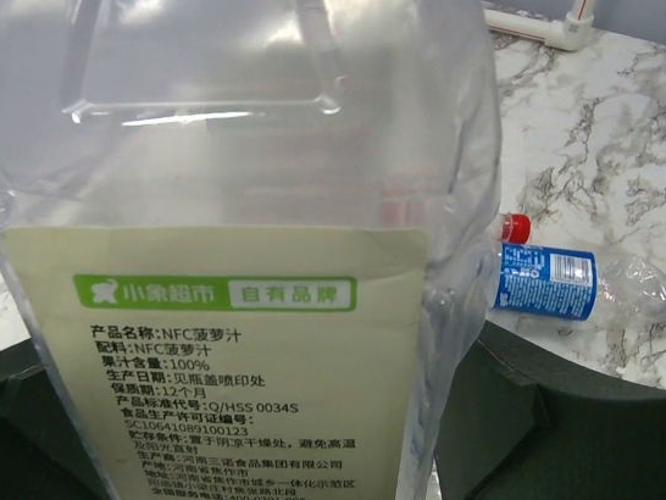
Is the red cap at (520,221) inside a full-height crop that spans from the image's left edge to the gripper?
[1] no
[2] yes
1
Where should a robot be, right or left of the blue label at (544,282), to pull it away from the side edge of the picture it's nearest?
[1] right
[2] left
2
